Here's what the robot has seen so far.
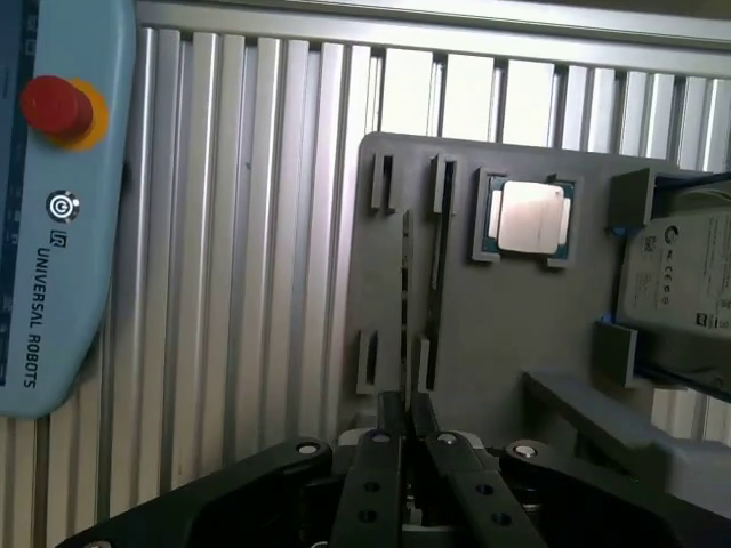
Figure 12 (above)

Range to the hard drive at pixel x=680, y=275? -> 232 mm
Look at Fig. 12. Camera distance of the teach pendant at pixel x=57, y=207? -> 242 mm
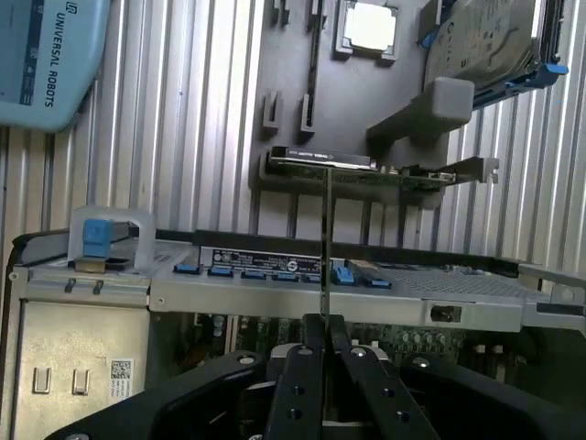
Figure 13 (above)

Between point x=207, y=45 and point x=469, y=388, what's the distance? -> 368 mm
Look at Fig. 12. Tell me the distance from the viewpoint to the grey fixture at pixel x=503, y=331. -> 287 mm
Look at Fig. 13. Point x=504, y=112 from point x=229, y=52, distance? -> 308 mm
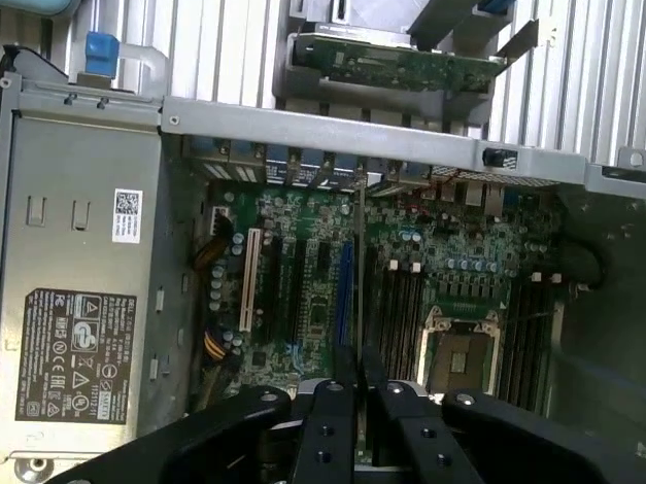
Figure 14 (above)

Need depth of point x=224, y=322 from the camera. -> 346 mm
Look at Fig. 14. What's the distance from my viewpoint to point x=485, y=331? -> 376 mm
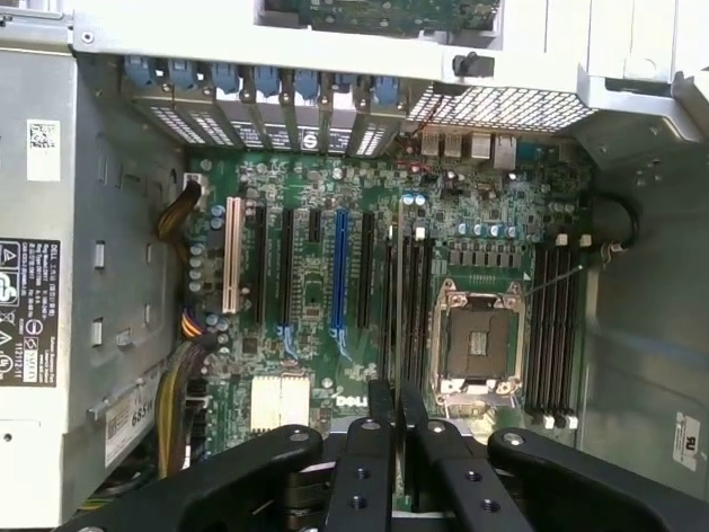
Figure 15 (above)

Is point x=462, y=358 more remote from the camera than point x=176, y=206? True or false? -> True
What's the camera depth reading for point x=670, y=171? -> 282 mm
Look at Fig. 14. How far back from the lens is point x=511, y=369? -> 385 mm
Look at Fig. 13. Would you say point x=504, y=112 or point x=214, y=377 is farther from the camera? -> Point x=504, y=112
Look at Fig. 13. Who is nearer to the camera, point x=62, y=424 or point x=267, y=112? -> Point x=62, y=424
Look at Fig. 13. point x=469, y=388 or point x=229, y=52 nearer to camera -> Point x=469, y=388
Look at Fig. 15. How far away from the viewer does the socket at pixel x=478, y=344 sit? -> 363 mm
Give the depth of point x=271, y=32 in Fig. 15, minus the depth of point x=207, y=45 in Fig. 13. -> -162 mm
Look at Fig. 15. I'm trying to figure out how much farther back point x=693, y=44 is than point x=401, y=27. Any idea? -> 55 mm
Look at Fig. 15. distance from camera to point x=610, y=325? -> 347 mm
